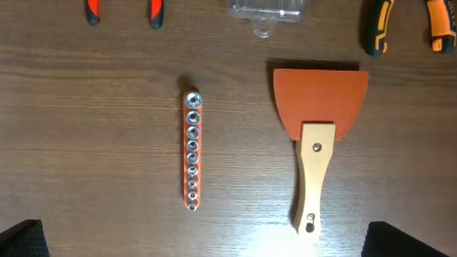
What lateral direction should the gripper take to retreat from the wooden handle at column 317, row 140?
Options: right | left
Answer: left
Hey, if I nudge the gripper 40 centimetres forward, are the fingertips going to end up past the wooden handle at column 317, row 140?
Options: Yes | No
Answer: Yes
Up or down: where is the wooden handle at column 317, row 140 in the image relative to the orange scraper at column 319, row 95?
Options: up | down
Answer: down
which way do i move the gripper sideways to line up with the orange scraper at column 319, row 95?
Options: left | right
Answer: right
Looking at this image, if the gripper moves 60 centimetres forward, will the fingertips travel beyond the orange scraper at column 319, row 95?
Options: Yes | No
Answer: Yes
